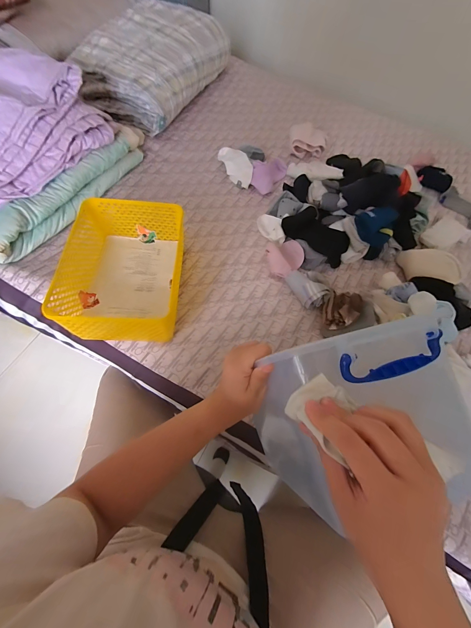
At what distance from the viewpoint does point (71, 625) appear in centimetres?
18.0

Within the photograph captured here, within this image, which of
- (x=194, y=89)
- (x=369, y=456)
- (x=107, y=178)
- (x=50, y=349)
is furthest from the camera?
(x=50, y=349)

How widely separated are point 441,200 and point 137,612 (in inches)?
40.31

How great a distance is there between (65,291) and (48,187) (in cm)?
30.1

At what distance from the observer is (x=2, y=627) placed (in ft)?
0.537

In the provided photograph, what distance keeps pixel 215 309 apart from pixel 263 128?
652mm

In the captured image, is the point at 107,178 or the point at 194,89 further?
the point at 194,89

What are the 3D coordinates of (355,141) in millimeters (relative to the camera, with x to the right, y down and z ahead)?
(385, -550, 835)

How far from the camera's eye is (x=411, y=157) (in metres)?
0.811

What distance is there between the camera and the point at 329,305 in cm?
55.8

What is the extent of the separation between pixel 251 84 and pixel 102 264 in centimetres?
84.8

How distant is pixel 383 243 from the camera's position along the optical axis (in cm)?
61.0

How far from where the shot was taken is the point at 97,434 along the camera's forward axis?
0.535 m

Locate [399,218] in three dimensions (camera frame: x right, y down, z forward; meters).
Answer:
(0.372, -0.216, 0.592)

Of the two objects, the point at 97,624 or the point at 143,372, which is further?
the point at 143,372

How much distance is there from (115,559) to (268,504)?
0.739 meters

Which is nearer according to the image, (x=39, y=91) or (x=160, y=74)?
(x=39, y=91)

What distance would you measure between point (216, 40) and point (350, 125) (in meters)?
0.500

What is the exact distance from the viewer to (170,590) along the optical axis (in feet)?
0.753

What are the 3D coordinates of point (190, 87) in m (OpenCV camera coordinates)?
(-0.134, -0.680, 0.785)

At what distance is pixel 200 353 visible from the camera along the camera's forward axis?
53.3 centimetres

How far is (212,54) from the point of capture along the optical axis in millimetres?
820

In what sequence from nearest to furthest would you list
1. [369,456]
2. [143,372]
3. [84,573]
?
[369,456]
[84,573]
[143,372]
